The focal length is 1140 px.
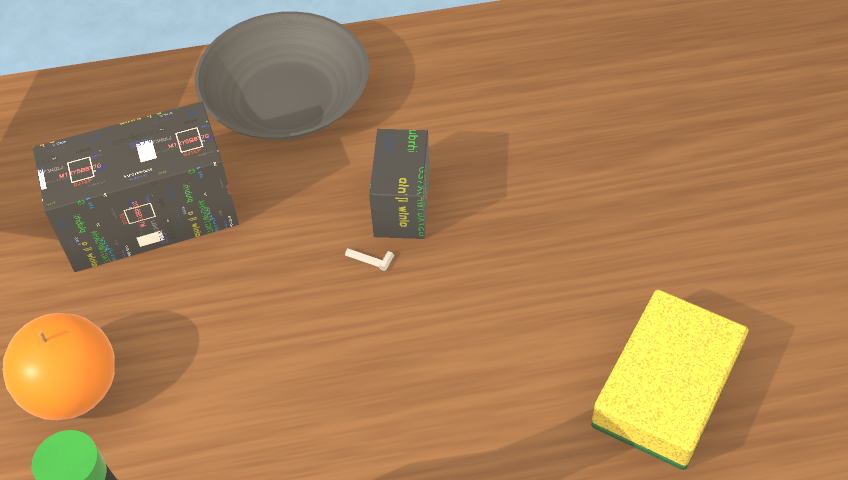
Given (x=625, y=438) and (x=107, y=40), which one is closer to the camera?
(x=625, y=438)

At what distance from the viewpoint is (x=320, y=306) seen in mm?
847

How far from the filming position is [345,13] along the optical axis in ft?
7.540

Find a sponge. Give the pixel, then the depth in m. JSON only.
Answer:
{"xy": [669, 379], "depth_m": 0.766}

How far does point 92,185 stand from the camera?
0.821 metres

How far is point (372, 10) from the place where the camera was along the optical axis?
2.301 m

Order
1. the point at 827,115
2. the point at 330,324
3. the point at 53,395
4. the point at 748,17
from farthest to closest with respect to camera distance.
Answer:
the point at 748,17 → the point at 827,115 → the point at 330,324 → the point at 53,395

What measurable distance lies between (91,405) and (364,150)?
0.303 meters

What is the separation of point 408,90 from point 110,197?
0.916ft

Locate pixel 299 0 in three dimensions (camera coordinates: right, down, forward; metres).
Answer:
(-0.254, -0.488, 2.325)

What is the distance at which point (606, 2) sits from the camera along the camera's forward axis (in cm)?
103.0

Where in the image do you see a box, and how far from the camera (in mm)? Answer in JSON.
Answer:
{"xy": [400, 183], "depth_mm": 844}

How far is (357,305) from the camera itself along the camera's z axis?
0.847m

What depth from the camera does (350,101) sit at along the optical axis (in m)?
0.939

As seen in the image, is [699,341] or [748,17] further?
[748,17]

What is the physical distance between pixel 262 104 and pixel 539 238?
26.7 cm

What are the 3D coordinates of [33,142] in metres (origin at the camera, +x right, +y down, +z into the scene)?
(-0.326, -0.081, 0.952)

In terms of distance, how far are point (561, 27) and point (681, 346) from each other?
1.161 feet

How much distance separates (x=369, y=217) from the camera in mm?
895
